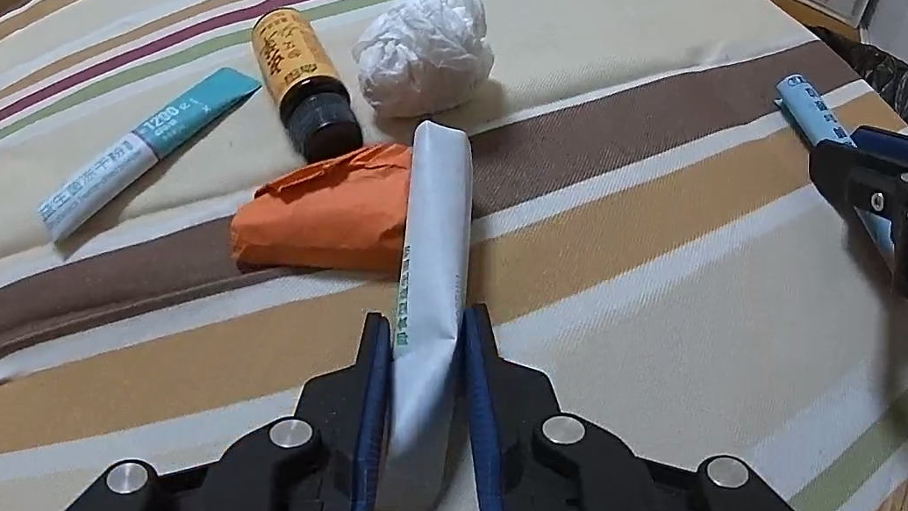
Looking at the frame, which way is the white tissue ball near column 424, row 55 from the orange wrapper near column 331, row 213, up or down? up
With an aperture of 64 mm, is the gripper too narrow for the orange wrapper near column 331, row 213? No
